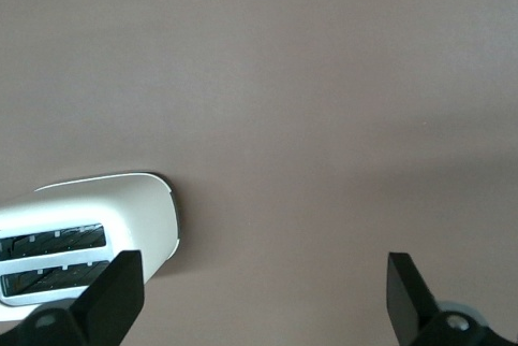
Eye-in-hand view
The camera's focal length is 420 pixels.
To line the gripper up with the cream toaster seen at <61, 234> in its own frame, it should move 10.6 inches to the left and 4.2 inches down.
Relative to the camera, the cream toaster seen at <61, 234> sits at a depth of 19.7 inches.
